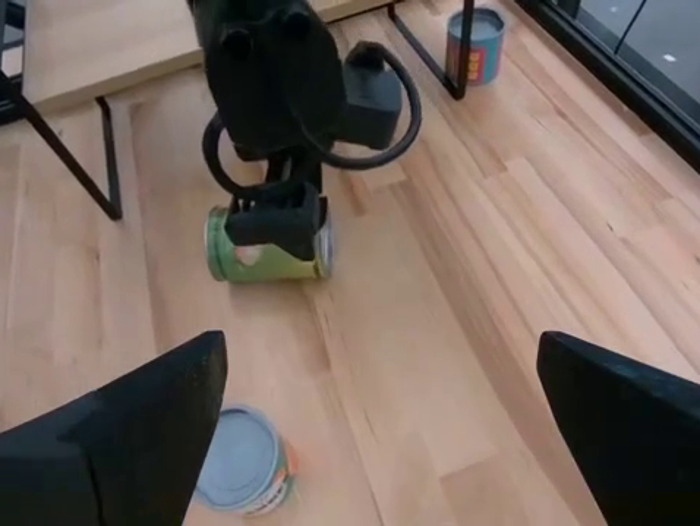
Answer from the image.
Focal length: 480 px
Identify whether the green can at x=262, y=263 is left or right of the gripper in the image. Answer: left
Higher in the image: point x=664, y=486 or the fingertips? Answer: the fingertips
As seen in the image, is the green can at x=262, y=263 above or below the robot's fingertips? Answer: above
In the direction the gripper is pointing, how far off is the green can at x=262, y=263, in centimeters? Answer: 27.7 cm
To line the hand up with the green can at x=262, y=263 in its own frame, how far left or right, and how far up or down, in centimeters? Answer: left: 7.9 cm; down: 8.0 cm
